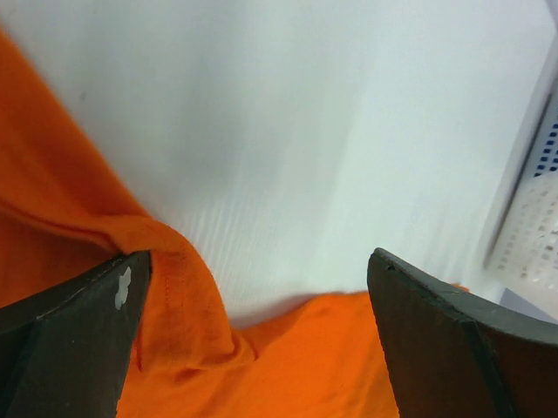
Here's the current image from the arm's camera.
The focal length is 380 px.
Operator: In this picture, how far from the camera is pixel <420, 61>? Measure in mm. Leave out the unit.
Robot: 260
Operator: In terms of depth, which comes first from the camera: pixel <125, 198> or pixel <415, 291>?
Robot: pixel <415, 291>
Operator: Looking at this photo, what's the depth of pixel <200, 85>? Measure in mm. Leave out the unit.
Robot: 149
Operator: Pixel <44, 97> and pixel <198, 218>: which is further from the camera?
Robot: pixel <198, 218>
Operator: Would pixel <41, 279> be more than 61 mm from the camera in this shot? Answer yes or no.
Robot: yes
